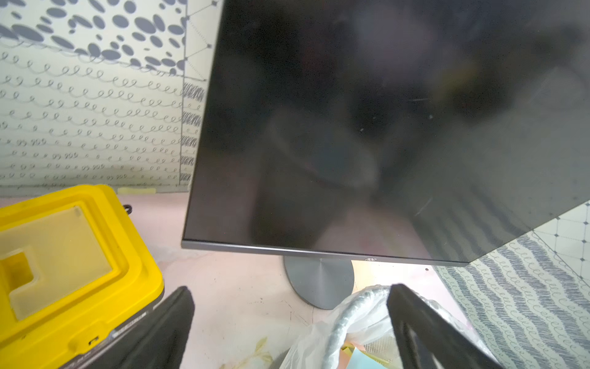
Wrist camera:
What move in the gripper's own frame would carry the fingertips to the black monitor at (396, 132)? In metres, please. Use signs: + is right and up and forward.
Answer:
+0.095, +0.039, +0.122
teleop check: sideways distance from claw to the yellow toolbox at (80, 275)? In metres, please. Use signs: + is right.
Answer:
-0.217
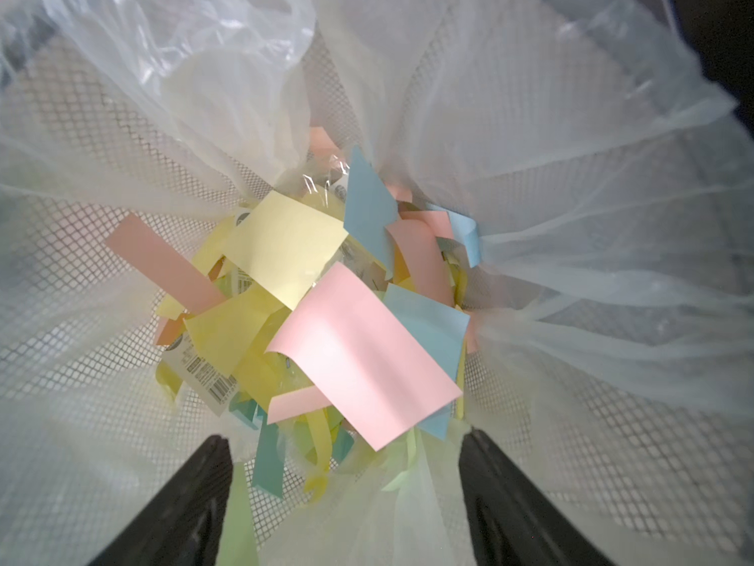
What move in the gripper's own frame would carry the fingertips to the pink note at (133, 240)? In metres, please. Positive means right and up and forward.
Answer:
-0.097, +0.025, +0.078
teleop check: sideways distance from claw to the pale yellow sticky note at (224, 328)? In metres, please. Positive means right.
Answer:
-0.063
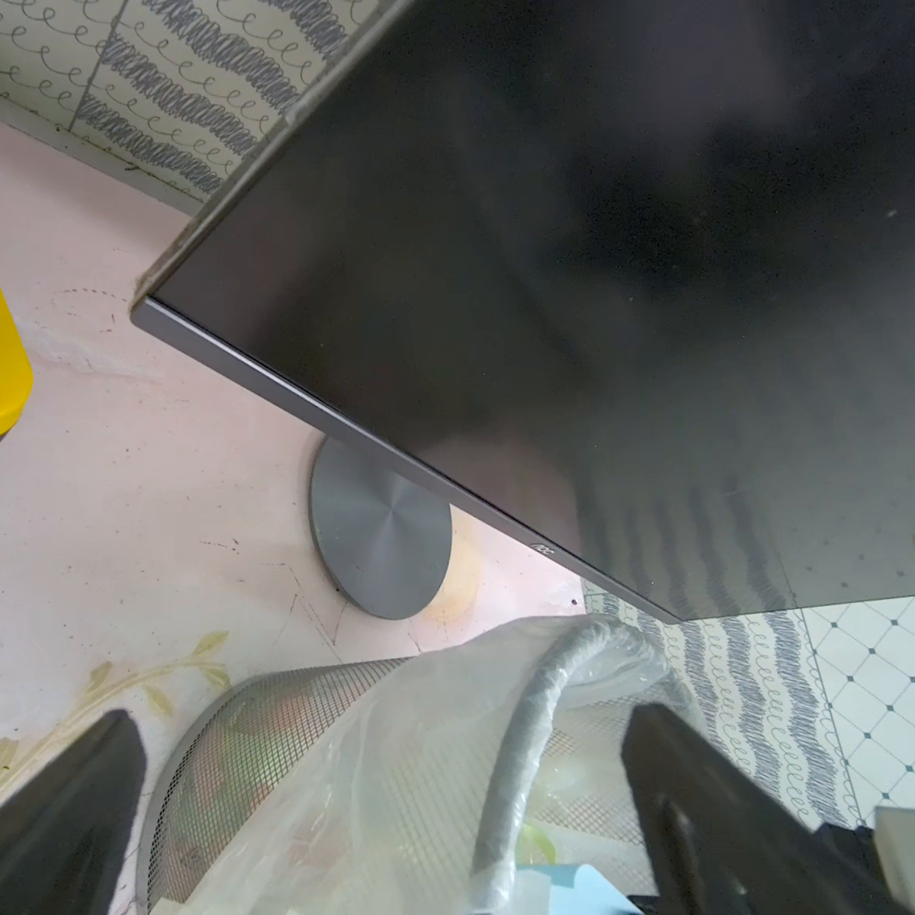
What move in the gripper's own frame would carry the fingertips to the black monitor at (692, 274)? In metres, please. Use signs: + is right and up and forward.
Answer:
+0.098, +0.060, +0.107
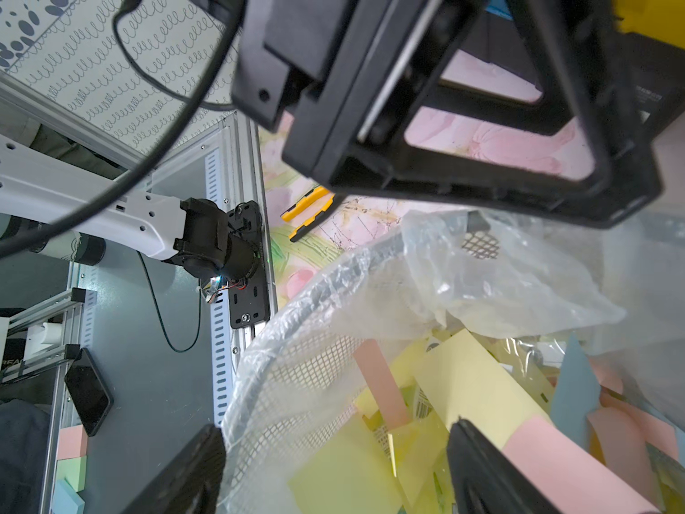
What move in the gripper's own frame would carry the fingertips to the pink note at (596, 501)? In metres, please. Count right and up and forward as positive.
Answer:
+0.108, -0.048, +0.009
